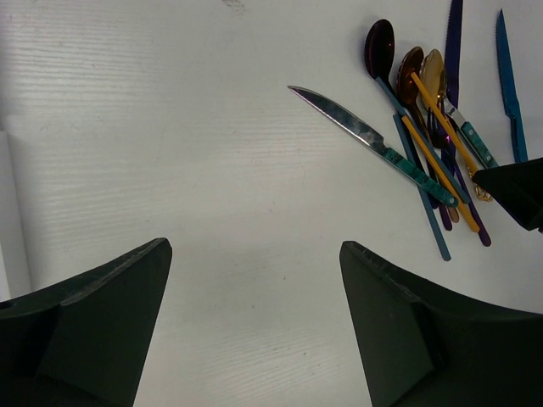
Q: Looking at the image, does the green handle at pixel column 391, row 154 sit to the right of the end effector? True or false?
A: true
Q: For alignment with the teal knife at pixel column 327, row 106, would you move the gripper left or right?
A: right
